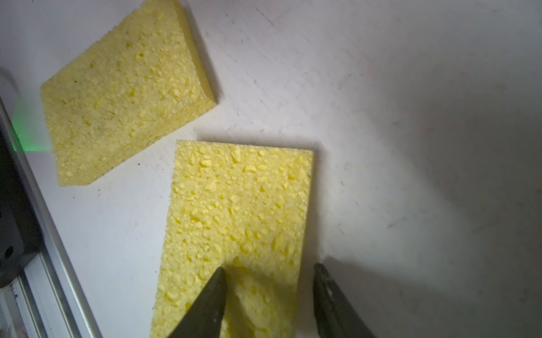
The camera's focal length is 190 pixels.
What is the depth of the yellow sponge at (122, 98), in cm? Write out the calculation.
Actual size ≈ 7.5 cm
Opposite edges: (90, 46), (150, 143)
Apparent size = √((150 - 90)² + (143 - 46)²) = 114 px
Depth = focal length × actual size / apparent size = 190 × 7.5 / 114 = 12.5 cm
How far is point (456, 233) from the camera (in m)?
0.08
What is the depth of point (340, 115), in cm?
9.9
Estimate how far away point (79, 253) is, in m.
0.14
